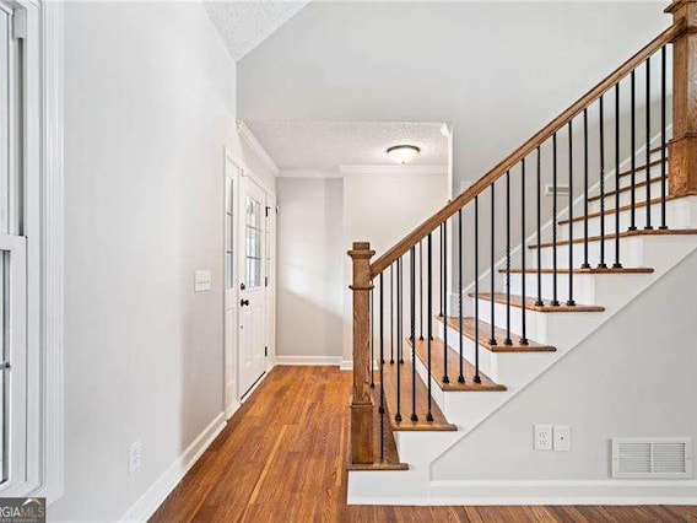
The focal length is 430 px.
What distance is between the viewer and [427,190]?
4.83 m

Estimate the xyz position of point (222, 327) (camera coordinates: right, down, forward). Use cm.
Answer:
(-91, 48, 316)

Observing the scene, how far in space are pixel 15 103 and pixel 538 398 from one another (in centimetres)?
239

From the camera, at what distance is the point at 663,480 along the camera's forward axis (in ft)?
6.79

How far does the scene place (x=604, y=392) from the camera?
2078mm

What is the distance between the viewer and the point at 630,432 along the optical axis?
208 centimetres

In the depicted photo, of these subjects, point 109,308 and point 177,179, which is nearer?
point 109,308

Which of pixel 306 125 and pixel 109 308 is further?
pixel 306 125

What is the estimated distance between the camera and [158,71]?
7.20ft

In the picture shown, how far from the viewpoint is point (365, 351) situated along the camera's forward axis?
217 cm

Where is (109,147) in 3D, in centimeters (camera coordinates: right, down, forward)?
(-96, -46, 177)

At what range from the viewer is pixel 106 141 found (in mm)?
1749

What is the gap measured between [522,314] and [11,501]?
2151 mm

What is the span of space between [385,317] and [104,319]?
3.40m

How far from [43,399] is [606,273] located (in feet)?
7.71

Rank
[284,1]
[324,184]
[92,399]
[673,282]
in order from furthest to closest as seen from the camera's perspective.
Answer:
[324,184] → [284,1] → [673,282] → [92,399]

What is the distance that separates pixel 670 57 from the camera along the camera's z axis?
3324 mm

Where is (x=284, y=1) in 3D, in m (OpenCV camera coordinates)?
(-0.47, -1.89, 3.15)

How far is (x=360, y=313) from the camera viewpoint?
2155 mm

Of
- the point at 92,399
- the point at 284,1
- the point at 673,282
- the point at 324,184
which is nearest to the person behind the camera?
the point at 92,399

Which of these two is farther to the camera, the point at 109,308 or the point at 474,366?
the point at 474,366

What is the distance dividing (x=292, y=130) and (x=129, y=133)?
6.13 ft

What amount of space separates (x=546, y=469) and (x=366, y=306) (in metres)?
1.20
